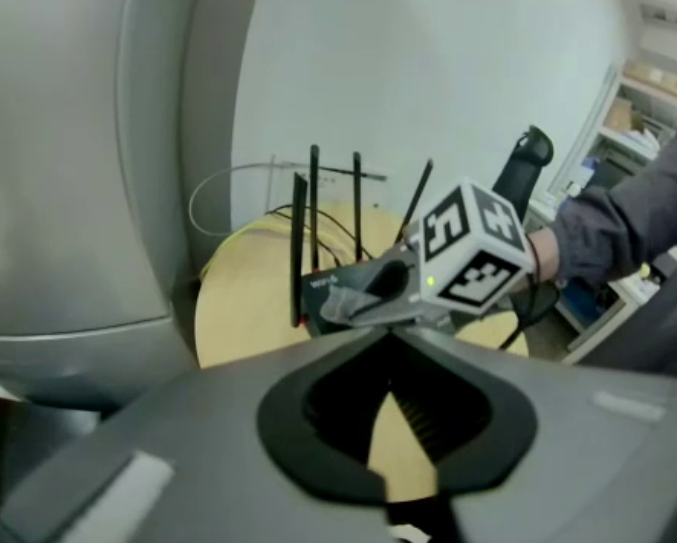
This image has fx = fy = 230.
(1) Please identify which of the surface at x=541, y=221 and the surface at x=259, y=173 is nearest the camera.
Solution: surface at x=259, y=173
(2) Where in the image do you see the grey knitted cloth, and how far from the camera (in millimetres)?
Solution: Not in the image.
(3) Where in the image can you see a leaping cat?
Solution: Not in this picture.
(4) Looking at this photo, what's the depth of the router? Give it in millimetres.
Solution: 316
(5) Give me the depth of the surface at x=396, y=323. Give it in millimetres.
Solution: 228
